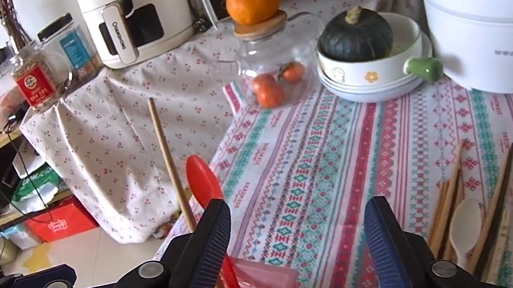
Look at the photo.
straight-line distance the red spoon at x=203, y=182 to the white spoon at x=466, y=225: 9.4 in
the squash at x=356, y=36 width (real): 3.9 in
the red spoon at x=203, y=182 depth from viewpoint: 8.2 in
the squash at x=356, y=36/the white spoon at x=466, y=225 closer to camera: the white spoon
